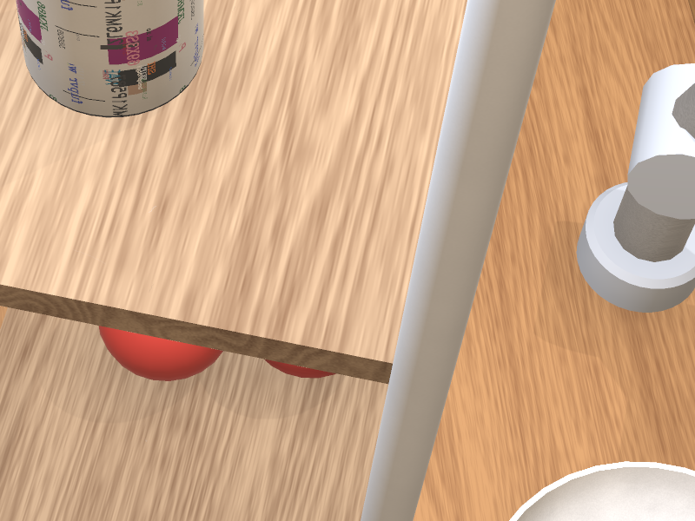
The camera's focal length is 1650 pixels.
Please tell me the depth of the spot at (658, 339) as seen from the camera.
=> 37.6 inches
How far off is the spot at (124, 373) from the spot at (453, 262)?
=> 18.0 inches
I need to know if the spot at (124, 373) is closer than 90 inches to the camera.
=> yes
